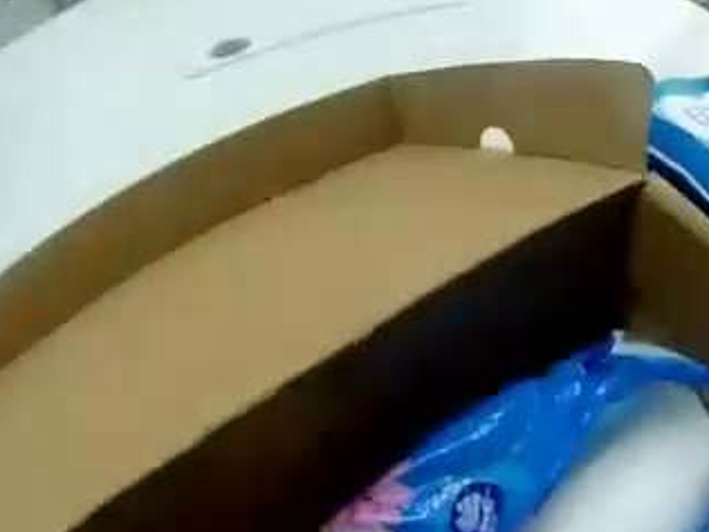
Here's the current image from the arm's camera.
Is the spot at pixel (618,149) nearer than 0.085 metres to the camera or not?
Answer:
No
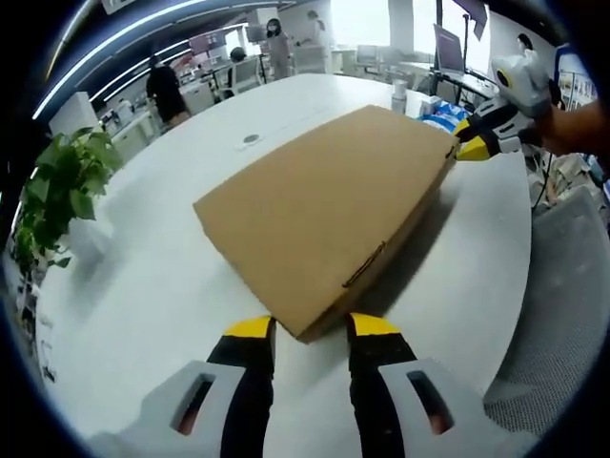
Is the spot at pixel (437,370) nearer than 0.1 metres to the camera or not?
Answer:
Yes
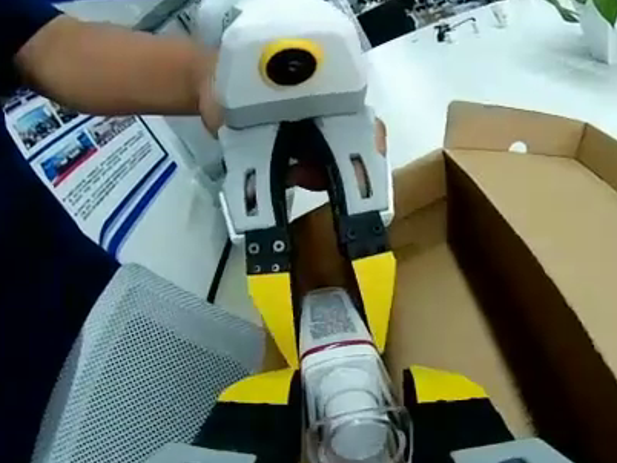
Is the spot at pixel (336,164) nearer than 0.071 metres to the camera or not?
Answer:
No
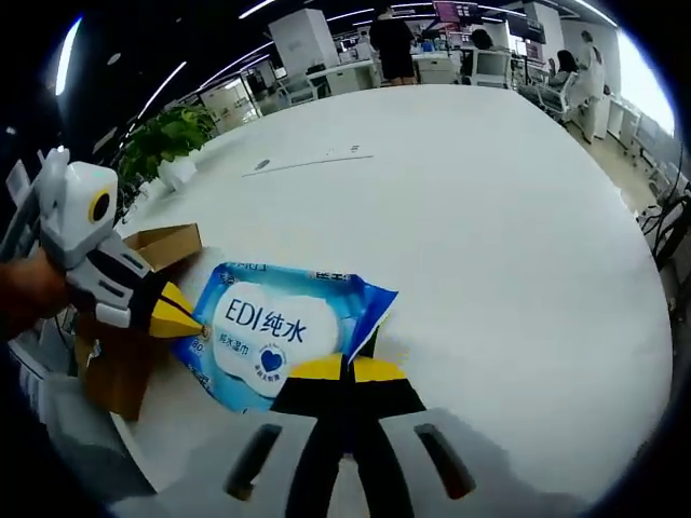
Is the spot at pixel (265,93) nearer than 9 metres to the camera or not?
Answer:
Yes
